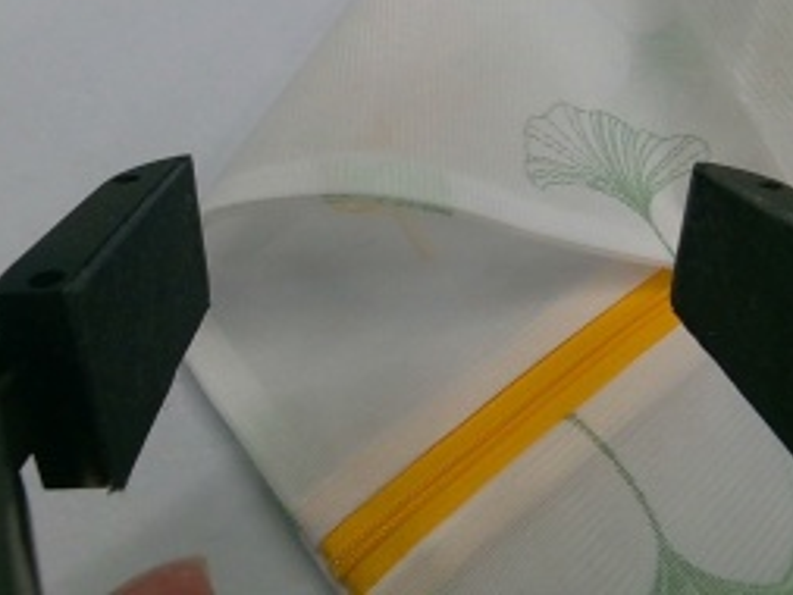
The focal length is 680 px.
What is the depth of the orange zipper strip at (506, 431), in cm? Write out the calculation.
True size ≈ 1.1 cm
Endpoints: (485, 406), (522, 449)
Size in the image = sqrt((522 - 485)^2 + (449 - 406)^2) = 57 px
Depth = focal length * true size / size in the image = 680 * 1.1 / 57 = 13.1 cm
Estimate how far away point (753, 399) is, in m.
0.09
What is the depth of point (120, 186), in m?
0.09
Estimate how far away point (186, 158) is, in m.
0.10
